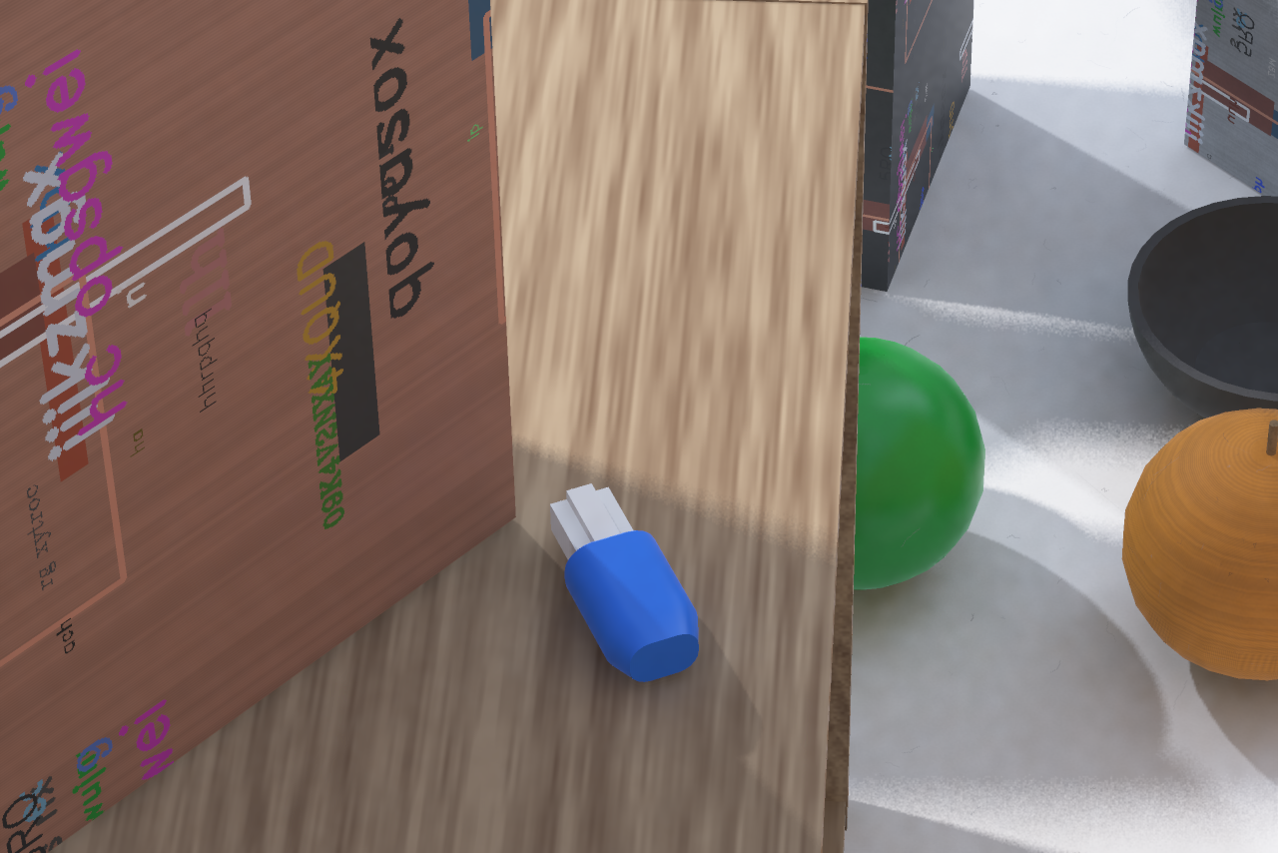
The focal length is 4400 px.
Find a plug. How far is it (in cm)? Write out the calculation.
Location: (624, 587)
Edge pixels: (577, 606), (665, 557)
Span in pixels = √((665 - 577)² + (606 - 557)²) = 101 px
Real span ≈ 1.8 cm
Depth = focal length · real span / span in pixels = 4400 · 1.8 / 101 = 78.4 cm
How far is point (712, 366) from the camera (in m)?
0.85
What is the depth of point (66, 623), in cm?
73.5
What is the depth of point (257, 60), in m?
0.70
